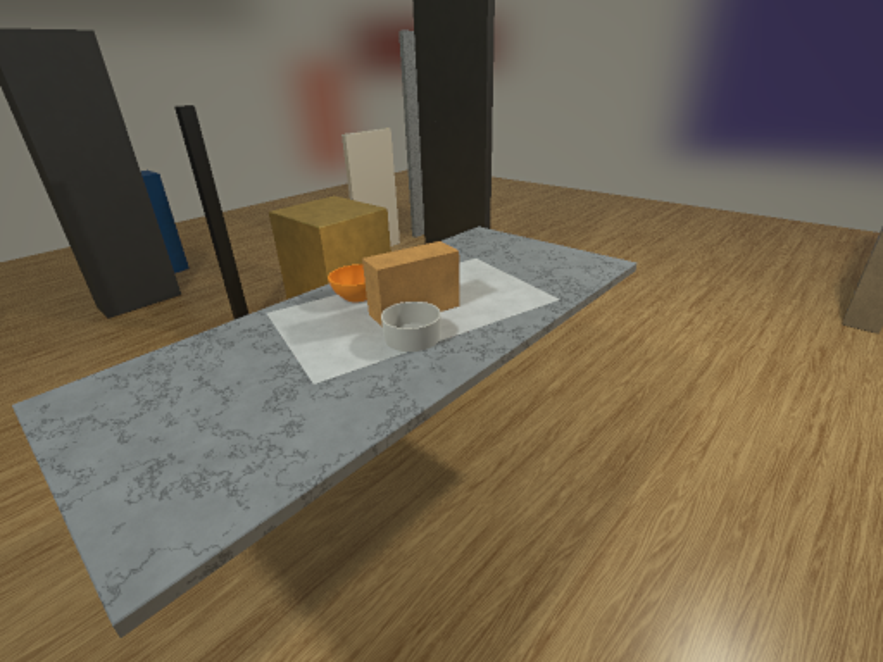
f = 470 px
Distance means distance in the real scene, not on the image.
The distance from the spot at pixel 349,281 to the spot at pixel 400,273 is 11.3 inches.
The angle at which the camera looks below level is 29 deg.
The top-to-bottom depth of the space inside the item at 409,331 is 2.2 inches.
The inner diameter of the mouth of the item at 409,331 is 5.0 inches.
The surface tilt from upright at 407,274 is 0 deg.
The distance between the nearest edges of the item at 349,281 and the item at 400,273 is 1.8 inches.
